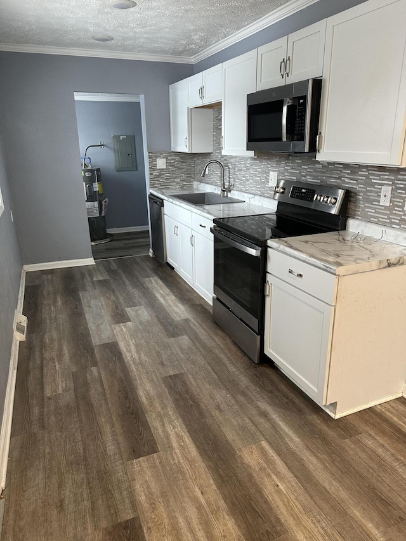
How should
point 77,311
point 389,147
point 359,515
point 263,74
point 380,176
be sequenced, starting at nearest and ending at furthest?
point 359,515 → point 389,147 → point 380,176 → point 263,74 → point 77,311

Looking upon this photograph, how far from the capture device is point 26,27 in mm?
3379

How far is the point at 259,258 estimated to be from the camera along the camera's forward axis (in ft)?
7.84

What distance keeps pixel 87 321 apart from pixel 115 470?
5.57ft

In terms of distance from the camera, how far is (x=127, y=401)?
2.30 meters

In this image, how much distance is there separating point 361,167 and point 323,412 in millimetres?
1481

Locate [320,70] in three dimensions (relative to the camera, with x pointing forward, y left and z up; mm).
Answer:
(2209, -673, 1143)

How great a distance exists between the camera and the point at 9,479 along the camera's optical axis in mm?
1752

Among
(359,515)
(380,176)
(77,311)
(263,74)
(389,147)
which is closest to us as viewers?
(359,515)

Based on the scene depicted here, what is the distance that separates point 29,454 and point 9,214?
8.92 feet

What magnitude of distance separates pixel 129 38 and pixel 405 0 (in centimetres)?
285

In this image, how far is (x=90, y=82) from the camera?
438 centimetres

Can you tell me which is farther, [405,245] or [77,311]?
[77,311]

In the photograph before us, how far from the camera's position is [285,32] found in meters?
3.01

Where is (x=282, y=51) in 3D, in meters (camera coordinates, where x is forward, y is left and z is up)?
(2.52, -0.52, 1.43)

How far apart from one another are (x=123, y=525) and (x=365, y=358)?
1410mm

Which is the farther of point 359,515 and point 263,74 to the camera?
point 263,74

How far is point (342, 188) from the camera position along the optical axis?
2.54 metres

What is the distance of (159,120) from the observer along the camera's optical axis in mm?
4852

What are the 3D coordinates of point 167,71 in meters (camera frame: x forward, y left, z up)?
(4.70, 0.44, 2.41)

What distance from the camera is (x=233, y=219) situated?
2.92 metres

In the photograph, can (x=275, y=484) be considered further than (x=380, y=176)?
No

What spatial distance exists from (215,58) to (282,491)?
4.15m
